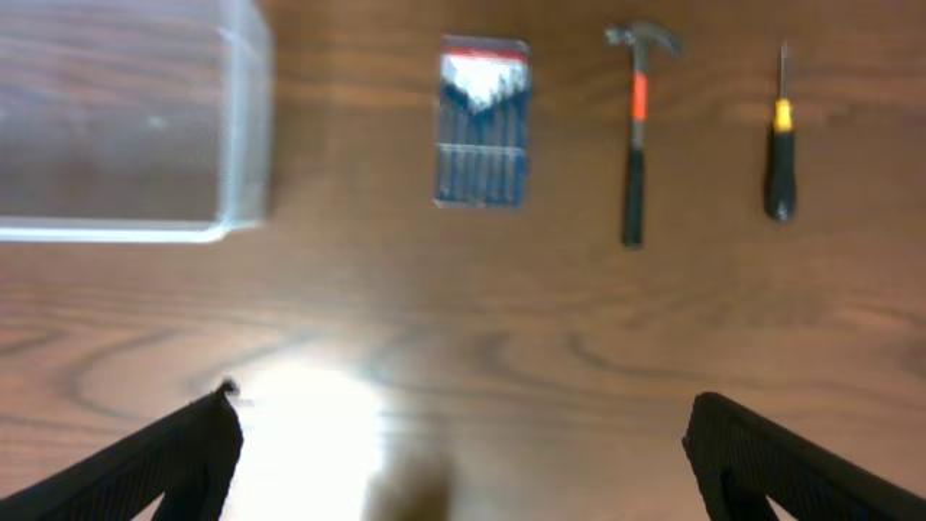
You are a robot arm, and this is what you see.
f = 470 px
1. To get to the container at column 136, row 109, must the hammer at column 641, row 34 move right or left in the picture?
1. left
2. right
1. left
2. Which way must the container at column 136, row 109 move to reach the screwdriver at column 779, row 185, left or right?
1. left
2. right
2. right
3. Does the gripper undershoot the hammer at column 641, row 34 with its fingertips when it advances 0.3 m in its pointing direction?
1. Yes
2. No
1. Yes
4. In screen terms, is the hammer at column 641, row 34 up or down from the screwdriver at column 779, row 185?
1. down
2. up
2. up
